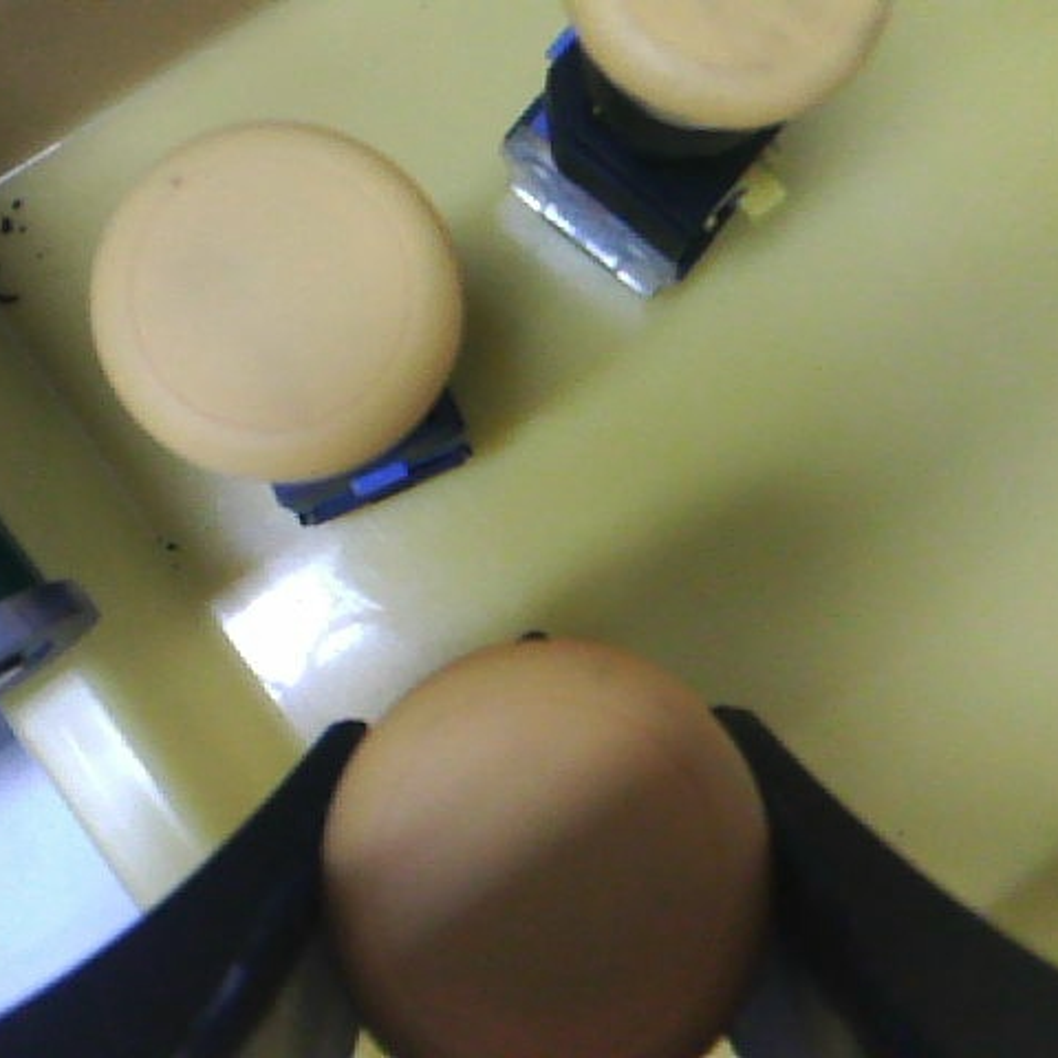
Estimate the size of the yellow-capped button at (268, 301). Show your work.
True size ≈ 3.8 cm
Edges: (93, 301), (461, 301)
Size in pixels = 461 - 93 = 368 px
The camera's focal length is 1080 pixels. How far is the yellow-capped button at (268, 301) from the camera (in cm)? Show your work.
Distance = focal length · true size / size in pixels = 1080 · 3.8 / 368 = 11.2 cm
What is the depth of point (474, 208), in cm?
19.2
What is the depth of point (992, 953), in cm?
7.1
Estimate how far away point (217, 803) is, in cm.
15.9
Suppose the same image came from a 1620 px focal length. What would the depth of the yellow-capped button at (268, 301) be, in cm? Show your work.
Distance = focal length · true size / size in pixels = 1620 · 3.8 / 368 = 16.7 cm
